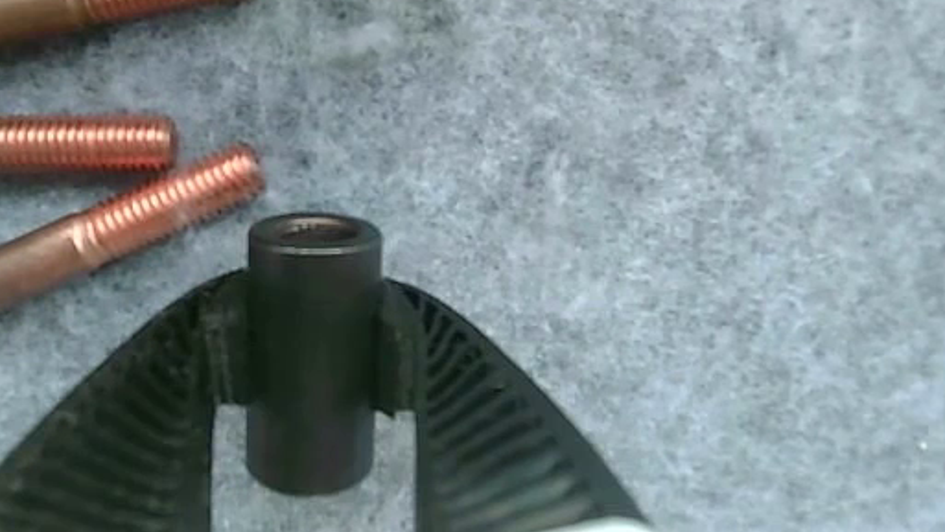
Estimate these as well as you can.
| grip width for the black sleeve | 0.7 inches |
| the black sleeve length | 1.5 inches |
